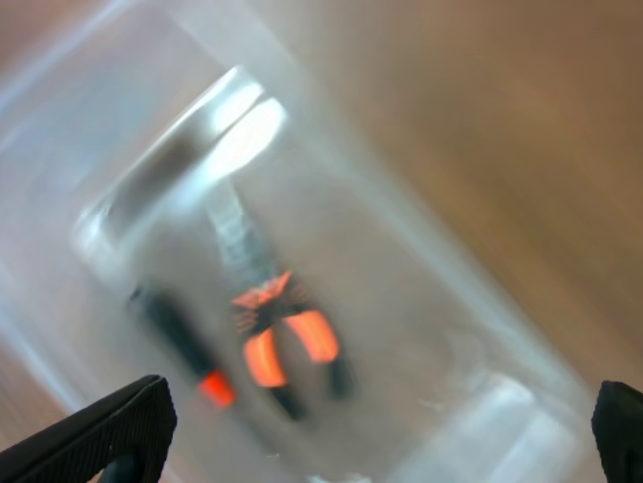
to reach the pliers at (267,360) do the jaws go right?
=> no
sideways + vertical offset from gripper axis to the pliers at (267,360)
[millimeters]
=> 87 millimeters left / 143 millimeters down
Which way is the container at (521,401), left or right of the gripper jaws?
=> right
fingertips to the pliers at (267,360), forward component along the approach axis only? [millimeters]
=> 183 millimeters
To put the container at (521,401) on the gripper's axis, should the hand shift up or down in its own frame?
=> down
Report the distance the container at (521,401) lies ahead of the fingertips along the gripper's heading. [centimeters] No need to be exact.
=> 17 centimeters
